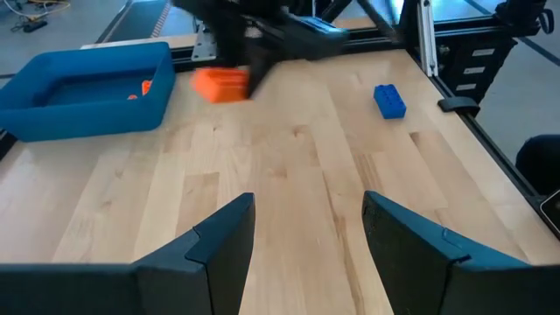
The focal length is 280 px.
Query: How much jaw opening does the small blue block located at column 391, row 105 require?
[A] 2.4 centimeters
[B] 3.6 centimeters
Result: [B] 3.6 centimeters
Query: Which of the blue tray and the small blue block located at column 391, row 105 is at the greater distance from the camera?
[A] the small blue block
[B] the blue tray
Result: [B] the blue tray
